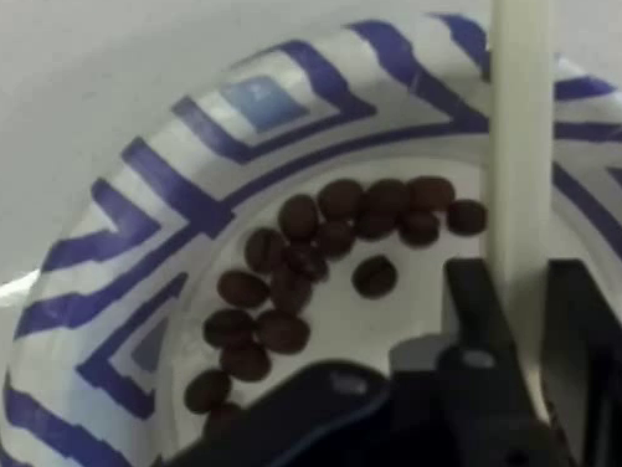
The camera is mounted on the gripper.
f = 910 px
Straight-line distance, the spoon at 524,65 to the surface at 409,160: 0.044 metres.
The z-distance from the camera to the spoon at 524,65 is 0.148 metres.
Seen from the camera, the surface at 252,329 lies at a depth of 0.193 metres.
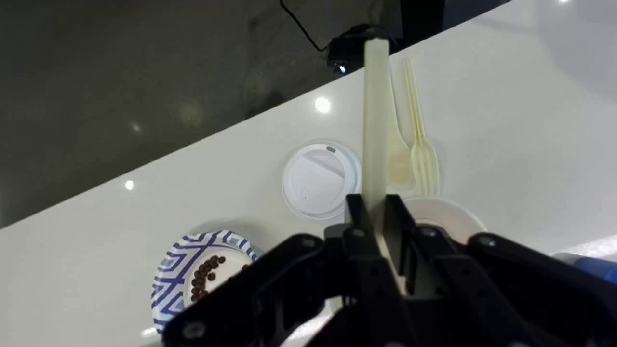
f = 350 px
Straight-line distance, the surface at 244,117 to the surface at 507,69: 1.163 metres.
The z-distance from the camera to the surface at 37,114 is 1.750 metres.
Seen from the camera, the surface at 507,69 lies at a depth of 0.348 metres.
